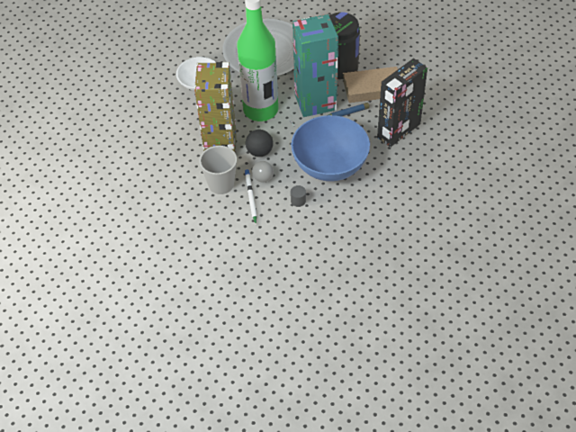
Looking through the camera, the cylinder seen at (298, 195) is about 1.8m away.
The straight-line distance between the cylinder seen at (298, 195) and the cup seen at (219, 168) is 0.2m.
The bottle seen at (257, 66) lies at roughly 1.8m from the camera.
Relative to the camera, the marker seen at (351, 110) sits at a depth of 2.0m.
